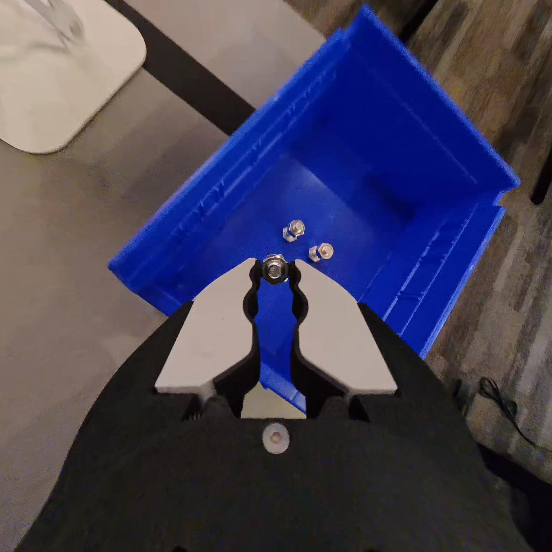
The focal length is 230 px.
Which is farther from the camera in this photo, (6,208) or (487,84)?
(487,84)

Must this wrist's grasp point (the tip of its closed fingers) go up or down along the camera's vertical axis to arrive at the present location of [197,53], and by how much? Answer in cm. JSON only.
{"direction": "up", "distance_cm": 23.8}

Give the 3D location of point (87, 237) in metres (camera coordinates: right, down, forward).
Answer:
(-0.178, -0.036, 0.219)

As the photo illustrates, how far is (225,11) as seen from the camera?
0.873ft

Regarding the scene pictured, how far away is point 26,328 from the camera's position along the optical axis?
8.00 inches

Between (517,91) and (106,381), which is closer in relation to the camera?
(106,381)

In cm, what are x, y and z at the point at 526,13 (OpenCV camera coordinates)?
(171.2, -179.7, 158.5)

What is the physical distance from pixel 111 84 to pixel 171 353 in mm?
293

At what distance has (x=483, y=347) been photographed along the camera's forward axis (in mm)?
1333

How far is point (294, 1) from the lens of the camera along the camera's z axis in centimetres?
115.1

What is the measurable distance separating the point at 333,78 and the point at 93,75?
0.779ft

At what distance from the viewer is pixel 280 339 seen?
258 mm

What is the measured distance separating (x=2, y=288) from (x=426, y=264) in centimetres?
39.5

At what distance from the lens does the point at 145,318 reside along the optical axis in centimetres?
22.7

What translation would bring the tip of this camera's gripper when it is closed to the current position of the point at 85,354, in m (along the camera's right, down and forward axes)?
(-0.176, 0.080, 0.069)

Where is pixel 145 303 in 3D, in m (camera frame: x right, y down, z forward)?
(-0.129, 0.027, 0.228)

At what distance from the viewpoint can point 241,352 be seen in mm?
73

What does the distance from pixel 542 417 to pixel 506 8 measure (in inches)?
104.51

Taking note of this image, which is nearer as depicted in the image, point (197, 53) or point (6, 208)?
point (6, 208)

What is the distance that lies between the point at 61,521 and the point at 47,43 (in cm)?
35.5

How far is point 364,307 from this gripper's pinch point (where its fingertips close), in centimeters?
6.6

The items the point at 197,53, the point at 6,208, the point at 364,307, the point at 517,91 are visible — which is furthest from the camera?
the point at 517,91

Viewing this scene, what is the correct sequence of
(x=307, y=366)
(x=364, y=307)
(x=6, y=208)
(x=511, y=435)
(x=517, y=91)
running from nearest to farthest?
(x=307, y=366) → (x=364, y=307) → (x=6, y=208) → (x=511, y=435) → (x=517, y=91)

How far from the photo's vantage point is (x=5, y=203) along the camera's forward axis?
0.205 metres

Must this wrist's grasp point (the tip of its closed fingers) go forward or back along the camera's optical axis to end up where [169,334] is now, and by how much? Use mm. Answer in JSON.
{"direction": "back", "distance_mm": 65}

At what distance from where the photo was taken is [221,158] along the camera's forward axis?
6.15 inches

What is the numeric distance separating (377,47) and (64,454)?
451 millimetres
